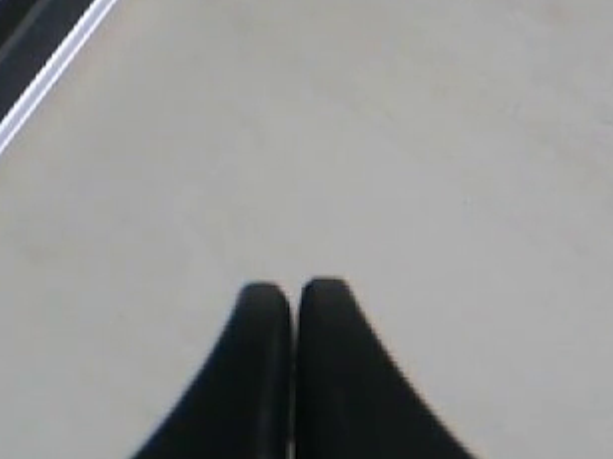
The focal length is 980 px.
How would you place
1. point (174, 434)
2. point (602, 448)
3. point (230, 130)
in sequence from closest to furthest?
point (174, 434) < point (602, 448) < point (230, 130)

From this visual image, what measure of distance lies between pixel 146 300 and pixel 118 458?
47 mm

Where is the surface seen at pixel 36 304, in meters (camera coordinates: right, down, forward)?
(-0.089, 0.024, 0.332)

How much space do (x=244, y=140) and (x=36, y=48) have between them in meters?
0.075

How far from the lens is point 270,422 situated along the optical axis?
0.288ft

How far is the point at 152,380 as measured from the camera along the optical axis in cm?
31.3

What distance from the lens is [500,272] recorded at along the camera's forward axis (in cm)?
28.8

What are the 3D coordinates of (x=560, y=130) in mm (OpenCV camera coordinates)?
(75, -29, 291)

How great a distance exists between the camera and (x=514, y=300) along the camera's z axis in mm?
285

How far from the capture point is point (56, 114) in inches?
13.57

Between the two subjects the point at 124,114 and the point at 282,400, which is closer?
the point at 282,400

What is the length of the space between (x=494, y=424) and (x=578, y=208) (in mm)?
64

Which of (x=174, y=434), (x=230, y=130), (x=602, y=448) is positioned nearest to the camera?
(x=174, y=434)

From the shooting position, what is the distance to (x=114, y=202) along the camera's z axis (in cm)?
33.1

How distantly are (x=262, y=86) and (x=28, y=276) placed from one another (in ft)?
0.330

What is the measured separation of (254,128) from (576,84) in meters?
0.102

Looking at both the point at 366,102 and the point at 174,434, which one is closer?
the point at 174,434

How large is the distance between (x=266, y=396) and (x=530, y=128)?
0.219m

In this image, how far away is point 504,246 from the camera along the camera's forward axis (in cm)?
28.9

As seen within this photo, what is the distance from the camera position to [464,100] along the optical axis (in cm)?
30.1

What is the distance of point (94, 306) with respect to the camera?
32.4cm

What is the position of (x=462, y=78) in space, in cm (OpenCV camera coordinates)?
(4.9, -4.7, 30.3)
